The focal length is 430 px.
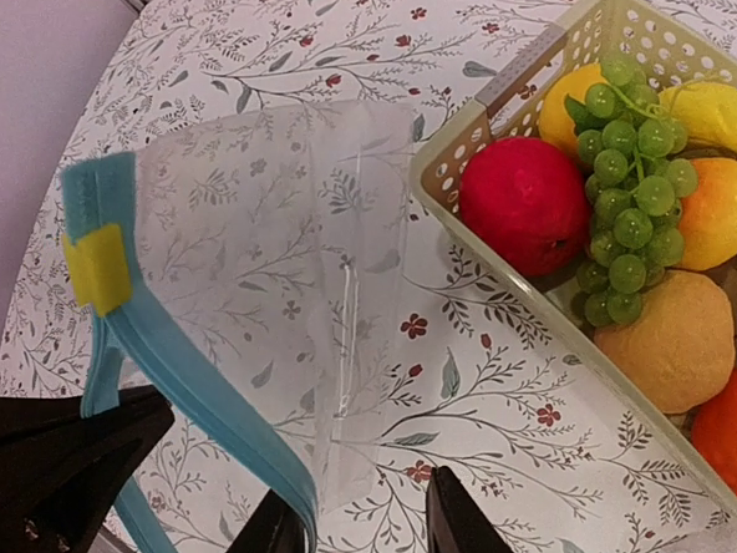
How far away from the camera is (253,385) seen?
1.002 feet

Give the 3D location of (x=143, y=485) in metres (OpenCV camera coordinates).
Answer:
(-0.200, 0.188, 0.313)

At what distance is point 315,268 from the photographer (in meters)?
0.313

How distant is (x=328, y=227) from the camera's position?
1.046 feet

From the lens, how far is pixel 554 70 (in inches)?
9.37

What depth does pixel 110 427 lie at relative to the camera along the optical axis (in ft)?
0.341

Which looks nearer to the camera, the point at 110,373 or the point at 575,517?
the point at 110,373

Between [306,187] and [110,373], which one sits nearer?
[110,373]

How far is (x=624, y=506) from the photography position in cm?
20.5

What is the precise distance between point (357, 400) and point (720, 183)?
25.2cm

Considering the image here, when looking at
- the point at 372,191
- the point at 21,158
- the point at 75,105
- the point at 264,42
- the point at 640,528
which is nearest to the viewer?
the point at 640,528

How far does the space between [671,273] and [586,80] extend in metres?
0.127

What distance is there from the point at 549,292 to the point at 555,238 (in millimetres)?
61

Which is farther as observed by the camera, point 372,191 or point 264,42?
point 264,42

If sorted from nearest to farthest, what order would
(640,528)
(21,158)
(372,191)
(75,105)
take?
(640,528)
(372,191)
(21,158)
(75,105)

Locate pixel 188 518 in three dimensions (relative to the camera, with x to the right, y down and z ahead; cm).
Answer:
(-14.8, 20.2, 29.2)

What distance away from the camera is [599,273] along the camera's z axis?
0.646 ft

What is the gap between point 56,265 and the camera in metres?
0.432

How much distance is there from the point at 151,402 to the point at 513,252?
0.589 ft

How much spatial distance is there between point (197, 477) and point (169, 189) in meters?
0.273

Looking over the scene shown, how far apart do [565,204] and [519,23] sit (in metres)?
0.224

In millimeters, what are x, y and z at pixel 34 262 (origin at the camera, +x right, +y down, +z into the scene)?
(-457, -17, 456)

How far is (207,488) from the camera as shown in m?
0.294
